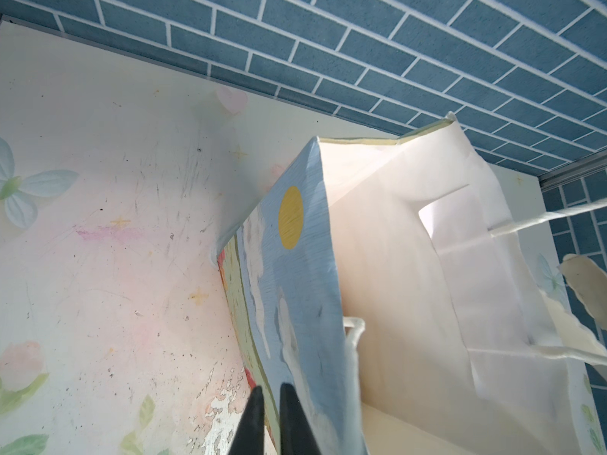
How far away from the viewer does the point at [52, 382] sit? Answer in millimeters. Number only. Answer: 236
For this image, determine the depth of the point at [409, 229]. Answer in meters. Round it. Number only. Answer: 0.21
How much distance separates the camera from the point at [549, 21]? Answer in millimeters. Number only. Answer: 417
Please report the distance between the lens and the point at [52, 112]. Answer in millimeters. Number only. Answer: 320
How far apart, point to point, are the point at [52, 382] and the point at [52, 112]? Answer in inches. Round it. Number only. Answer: 13
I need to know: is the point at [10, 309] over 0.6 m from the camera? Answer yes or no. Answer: No.
